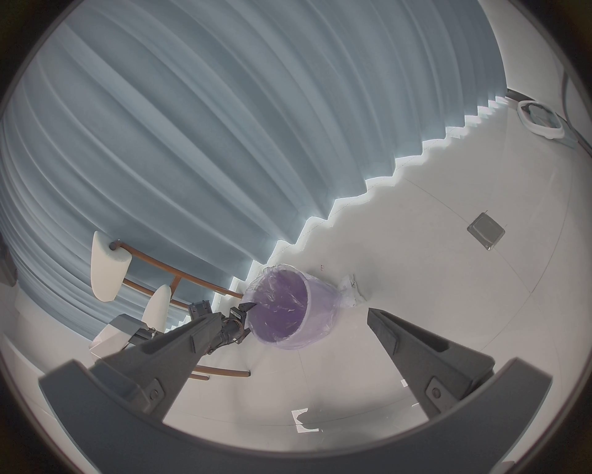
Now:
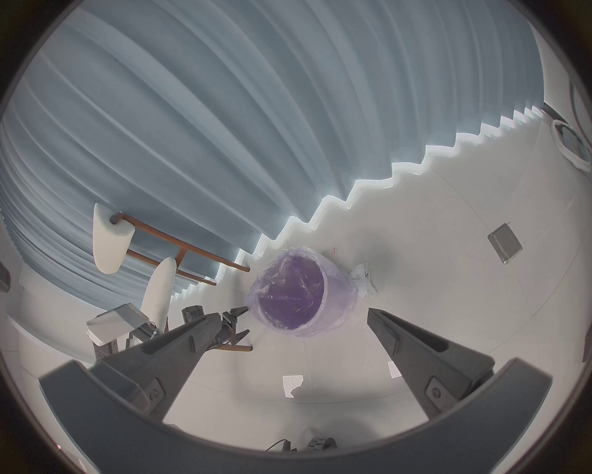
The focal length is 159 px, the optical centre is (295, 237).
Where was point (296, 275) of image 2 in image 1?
[286, 292]
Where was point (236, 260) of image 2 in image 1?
[230, 288]
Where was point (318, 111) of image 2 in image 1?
[291, 142]
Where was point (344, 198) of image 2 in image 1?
[325, 217]
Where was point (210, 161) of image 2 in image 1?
[200, 193]
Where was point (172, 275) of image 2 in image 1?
[167, 302]
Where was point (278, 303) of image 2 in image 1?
[272, 319]
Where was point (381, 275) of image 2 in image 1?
[367, 283]
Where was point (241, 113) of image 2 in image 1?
[225, 149]
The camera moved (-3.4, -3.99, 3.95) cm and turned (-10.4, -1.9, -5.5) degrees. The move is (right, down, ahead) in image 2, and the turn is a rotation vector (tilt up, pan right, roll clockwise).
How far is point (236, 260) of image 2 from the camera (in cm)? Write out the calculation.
Same point in image 1: (230, 288)
Lens distortion: small
Without the rotation = (230, 288) rotated by (10.4, 1.9, 5.5) degrees = (235, 251)
Disparity in y = 251 − 260 = -9 px, too small to triangulate
Depth by eye ≈ 97.9 cm
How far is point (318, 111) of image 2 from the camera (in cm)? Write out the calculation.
Same point in image 1: (291, 142)
Lens distortion: too large to triangulate
Depth by eye ≈ 43.1 cm
